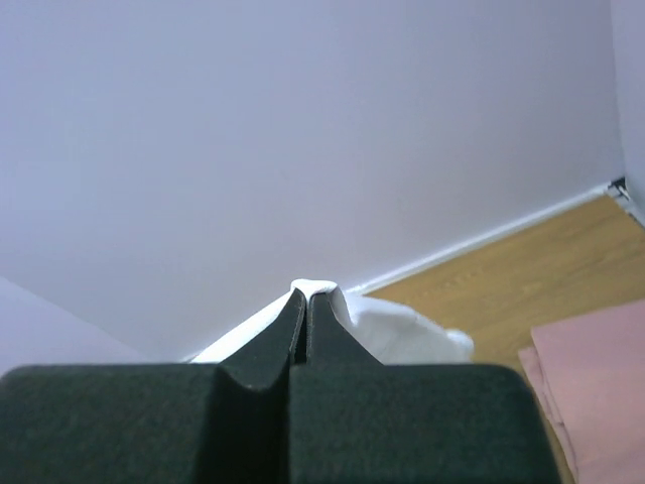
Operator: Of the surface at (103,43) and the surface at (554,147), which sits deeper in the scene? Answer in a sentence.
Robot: As for the surface at (103,43) and the surface at (554,147), the farther away is the surface at (554,147).
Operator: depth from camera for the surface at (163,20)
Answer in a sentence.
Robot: The picture puts the surface at (163,20) at a depth of 0.520 m.
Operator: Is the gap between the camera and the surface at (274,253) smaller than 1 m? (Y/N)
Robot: Y
